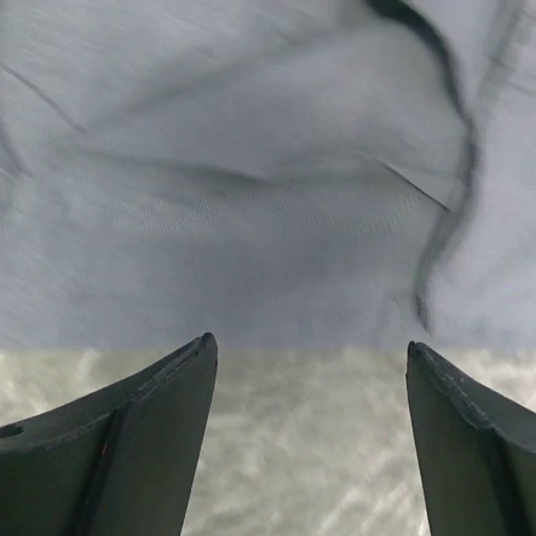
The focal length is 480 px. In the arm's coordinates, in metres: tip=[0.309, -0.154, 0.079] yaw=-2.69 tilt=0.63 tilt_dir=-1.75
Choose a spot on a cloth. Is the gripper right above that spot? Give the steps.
Cloth: at (251, 172)
Spot straight below the gripper: (254, 278)
Error right in the image ≈ 0.000 m
Error up in the image ≈ 0.047 m
Image right, in the arm's axes = (cos(yaw), sin(yaw)) = (cos(-2.69), sin(-2.69)) = (-0.900, -0.436)
Image up, in the arm's axes = (-sin(yaw), cos(yaw)) = (0.436, -0.900)
Move = error right × image right + error up × image up = 0.000 × (-0.900, -0.436) + 0.047 × (0.436, -0.900) = (0.020, -0.042) m
New position = tip + move = (0.309, -0.154) + (0.020, -0.042) = (0.329, -0.196) m
Length of the move = √(0.020² + (-0.042)²) = 0.047 m
Lined up (within 0.02 m)? 0.047 ≥ 0.02, so no
